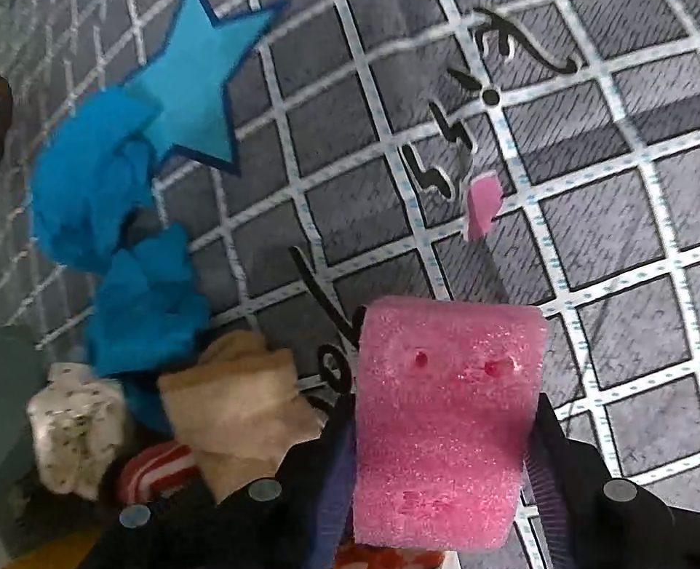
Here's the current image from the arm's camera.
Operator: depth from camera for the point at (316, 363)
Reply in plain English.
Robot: About 6.5 inches from the camera.
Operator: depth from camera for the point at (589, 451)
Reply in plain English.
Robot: About 3.2 inches from the camera.
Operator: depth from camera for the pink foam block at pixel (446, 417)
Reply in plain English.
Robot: About 3.9 inches from the camera.
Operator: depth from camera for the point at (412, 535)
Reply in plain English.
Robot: About 4.2 inches from the camera.
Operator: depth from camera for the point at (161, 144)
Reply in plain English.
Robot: About 7.9 inches from the camera.
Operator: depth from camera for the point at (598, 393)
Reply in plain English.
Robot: About 4.9 inches from the camera.
